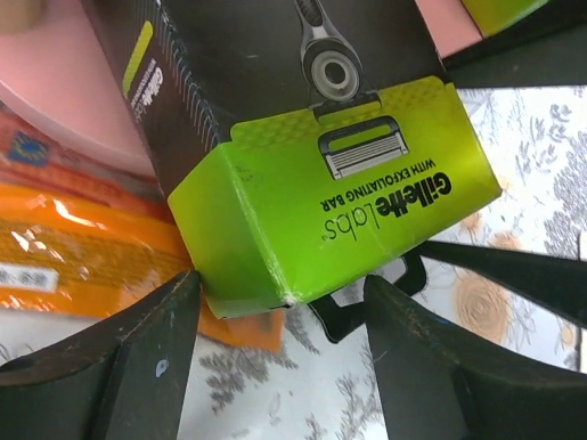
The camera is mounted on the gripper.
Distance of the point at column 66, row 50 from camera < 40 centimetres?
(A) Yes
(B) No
(A)
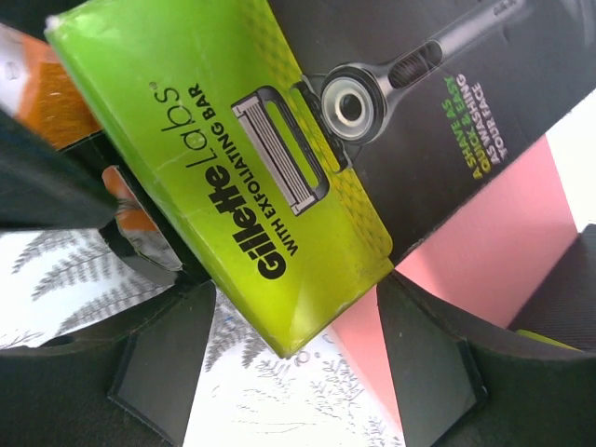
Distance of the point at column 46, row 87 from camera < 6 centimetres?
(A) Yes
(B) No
(B)
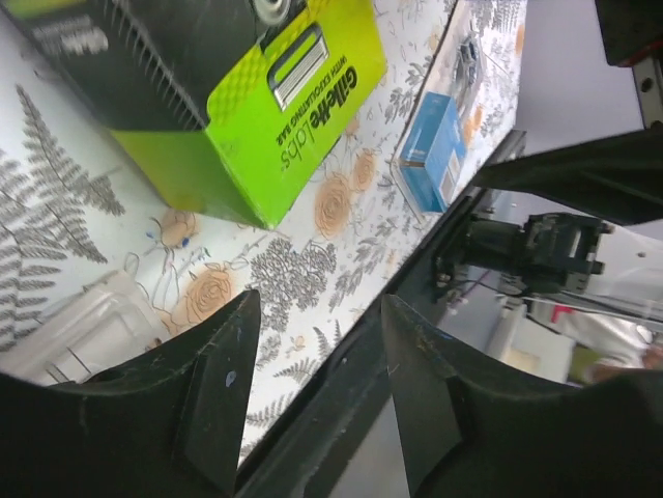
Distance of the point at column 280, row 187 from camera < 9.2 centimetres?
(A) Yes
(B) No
(B)
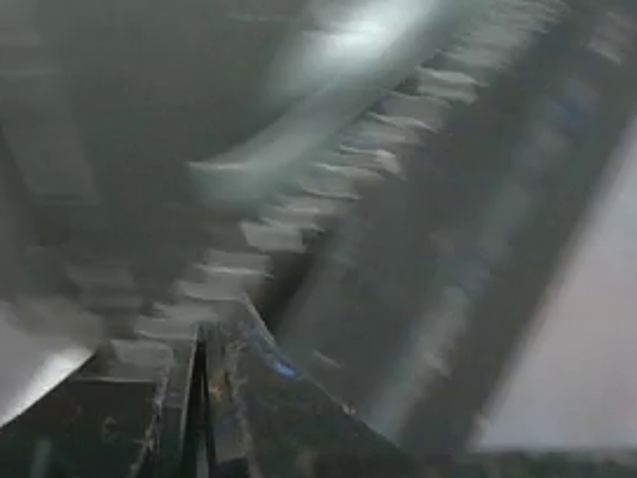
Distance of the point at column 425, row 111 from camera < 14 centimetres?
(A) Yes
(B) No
(B)
